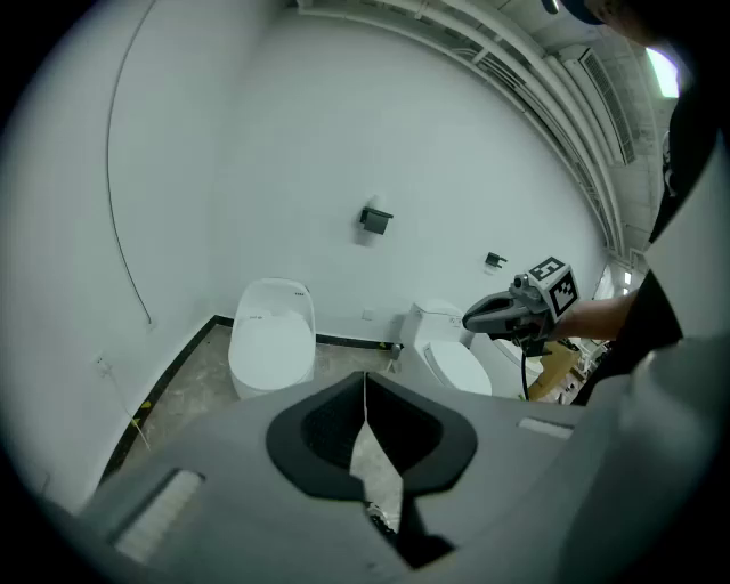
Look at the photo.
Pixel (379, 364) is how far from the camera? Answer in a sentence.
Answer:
Measured from the camera, pixel (379, 364) is 141.3 cm away.
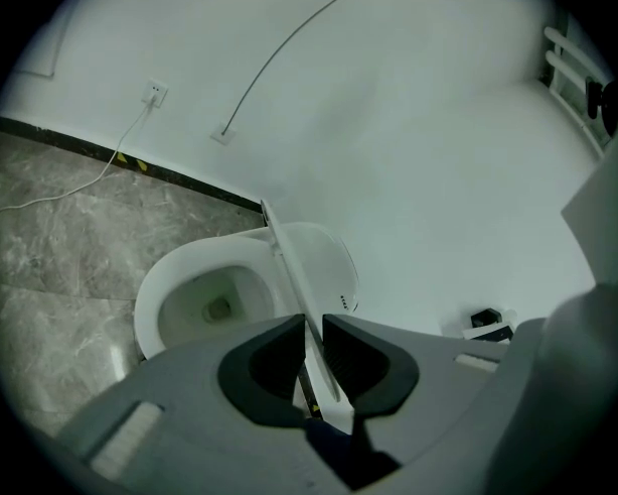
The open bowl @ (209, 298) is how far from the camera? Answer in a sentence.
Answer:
Measured from the camera, the open bowl @ (209, 298) is 49.4 cm away.
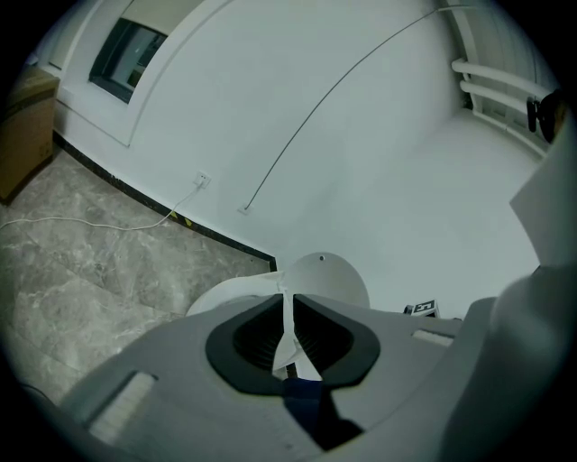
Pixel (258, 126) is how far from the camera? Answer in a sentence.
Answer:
Measured from the camera, pixel (258, 126) is 62.0 cm away.
